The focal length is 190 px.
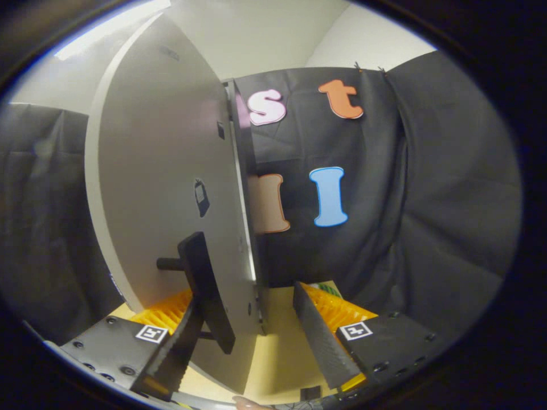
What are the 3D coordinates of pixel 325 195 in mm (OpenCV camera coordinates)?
(233, -49, 809)

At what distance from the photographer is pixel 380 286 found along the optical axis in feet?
2.852

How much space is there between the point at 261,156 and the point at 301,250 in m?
0.538

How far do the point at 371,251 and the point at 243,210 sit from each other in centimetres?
74.3

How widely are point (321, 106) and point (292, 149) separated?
28.2 cm

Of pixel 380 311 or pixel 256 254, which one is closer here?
pixel 256 254

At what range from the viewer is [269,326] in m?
0.573

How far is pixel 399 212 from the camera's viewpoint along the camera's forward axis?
0.763m

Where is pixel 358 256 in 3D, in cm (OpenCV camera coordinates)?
(43.2, 28.9, 84.0)

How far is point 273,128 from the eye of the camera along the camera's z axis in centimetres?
77.8

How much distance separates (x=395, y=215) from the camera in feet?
2.524

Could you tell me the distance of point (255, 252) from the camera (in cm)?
42.4

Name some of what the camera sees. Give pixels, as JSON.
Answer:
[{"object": "yellowish desk", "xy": [278, 353]}]

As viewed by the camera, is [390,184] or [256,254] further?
[390,184]

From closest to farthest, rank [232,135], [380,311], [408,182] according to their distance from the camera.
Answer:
[232,135] → [408,182] → [380,311]

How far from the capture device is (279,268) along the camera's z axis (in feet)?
2.942

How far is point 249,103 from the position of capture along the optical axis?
76.9 cm

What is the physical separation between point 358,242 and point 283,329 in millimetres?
563
